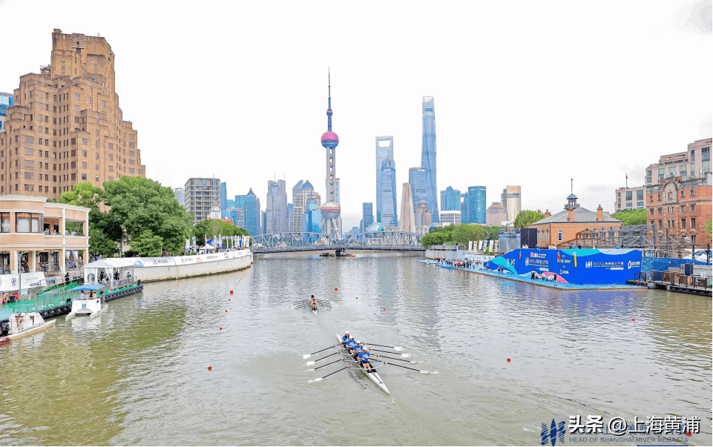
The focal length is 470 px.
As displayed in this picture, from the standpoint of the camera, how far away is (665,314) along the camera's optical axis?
4922cm

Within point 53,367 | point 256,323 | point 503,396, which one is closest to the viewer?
point 503,396

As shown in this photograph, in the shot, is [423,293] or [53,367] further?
[423,293]

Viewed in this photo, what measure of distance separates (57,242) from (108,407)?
169 ft

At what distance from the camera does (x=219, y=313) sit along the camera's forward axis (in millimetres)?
54375

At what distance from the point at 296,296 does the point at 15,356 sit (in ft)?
134

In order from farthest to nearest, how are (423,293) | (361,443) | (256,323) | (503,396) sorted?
1. (423,293)
2. (256,323)
3. (503,396)
4. (361,443)

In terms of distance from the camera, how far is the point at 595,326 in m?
43.8

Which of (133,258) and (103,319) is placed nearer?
(103,319)

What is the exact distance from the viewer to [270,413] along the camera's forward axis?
2427cm

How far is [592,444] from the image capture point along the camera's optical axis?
827 inches

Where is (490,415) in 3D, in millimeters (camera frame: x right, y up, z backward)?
(6806, -9738, -23672)

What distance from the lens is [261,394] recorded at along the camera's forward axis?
26.8 m

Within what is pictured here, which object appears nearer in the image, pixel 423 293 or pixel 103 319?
pixel 103 319

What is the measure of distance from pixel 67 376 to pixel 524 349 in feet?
105

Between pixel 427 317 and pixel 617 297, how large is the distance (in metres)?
28.3

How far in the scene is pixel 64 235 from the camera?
2667 inches

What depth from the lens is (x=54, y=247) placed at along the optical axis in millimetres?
66125

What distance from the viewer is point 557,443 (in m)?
20.7

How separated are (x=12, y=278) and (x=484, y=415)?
49.6 meters

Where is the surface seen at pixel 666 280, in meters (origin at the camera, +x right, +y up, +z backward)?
(45.36, -8.35, -68.31)

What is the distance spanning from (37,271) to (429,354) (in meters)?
53.2

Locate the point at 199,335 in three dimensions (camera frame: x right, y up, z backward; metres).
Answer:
(-14.25, -10.15, -42.31)
